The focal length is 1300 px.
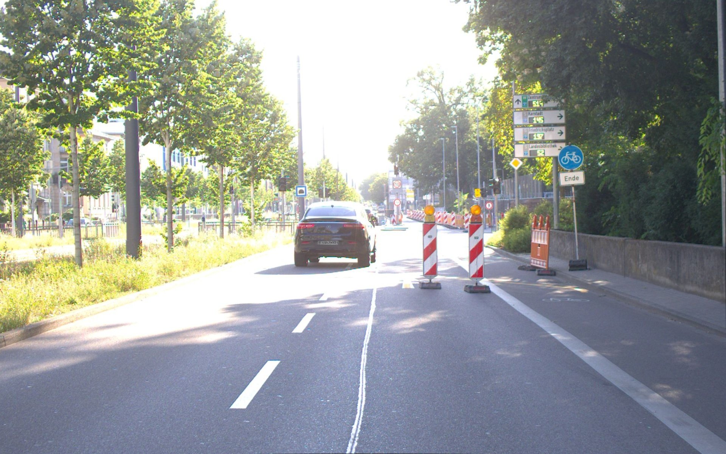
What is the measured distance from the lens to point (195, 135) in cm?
3433

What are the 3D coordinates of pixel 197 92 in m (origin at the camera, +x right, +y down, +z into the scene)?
(-4.19, -3.33, 33.31)

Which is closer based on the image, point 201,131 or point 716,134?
point 716,134

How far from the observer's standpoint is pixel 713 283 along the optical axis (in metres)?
20.1

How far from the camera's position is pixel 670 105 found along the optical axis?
1195 inches

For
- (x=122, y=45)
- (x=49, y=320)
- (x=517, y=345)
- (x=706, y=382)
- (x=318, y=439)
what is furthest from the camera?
(x=122, y=45)

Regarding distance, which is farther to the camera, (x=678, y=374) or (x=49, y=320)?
(x=49, y=320)

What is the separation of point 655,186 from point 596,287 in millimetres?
4944

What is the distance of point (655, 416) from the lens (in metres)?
9.67

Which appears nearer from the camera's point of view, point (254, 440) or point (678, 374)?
point (254, 440)

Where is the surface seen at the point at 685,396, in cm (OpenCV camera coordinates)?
(270, 144, 1078)

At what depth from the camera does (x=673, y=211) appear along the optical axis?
91.1 ft

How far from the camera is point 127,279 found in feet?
73.9

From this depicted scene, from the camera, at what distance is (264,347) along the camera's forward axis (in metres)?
14.5

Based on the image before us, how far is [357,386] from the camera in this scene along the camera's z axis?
37.4ft

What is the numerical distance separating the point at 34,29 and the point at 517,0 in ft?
32.9

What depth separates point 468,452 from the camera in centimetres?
830

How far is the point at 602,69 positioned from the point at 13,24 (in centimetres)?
1133

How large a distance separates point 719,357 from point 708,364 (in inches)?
24.7

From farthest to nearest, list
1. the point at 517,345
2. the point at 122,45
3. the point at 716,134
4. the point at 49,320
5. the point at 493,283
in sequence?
the point at 493,283
the point at 122,45
the point at 716,134
the point at 49,320
the point at 517,345

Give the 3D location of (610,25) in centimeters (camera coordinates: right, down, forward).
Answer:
(570, -446, 2952)

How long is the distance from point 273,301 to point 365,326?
16.9ft

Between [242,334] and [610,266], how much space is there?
15805 mm
